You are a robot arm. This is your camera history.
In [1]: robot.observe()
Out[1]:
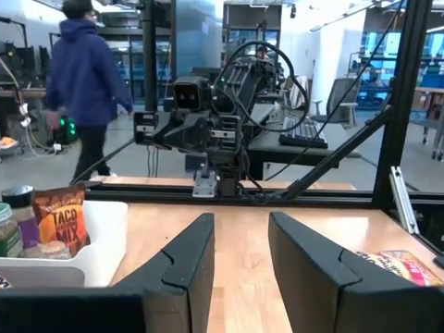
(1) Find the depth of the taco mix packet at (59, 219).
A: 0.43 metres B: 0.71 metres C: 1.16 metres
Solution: A
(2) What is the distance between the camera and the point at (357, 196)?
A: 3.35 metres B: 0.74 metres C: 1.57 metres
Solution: B
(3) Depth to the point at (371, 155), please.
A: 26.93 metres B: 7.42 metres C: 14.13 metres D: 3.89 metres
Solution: D
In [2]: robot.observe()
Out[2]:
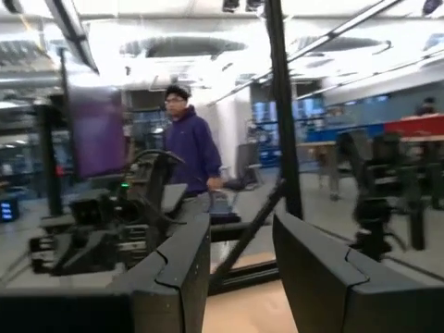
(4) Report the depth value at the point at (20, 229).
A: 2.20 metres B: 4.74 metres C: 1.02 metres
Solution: B
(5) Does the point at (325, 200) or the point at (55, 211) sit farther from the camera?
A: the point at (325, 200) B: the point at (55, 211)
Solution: A
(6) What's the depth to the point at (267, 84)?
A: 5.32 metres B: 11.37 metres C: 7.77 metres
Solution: A
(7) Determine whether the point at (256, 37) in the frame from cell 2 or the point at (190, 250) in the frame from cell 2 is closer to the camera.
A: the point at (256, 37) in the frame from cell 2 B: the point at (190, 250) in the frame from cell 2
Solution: B
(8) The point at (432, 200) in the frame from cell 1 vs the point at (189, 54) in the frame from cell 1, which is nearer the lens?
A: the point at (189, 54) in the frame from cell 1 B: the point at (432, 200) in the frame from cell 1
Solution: B
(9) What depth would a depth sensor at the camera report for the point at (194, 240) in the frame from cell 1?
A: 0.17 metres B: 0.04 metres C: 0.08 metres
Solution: C
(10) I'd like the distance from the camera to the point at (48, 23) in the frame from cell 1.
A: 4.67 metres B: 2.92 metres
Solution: A
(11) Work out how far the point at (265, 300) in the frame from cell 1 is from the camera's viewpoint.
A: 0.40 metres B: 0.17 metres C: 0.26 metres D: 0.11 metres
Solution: A
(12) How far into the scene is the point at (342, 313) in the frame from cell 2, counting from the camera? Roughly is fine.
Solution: 0.06 metres
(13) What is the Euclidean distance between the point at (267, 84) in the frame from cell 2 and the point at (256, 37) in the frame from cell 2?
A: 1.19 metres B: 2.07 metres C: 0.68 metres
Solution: A
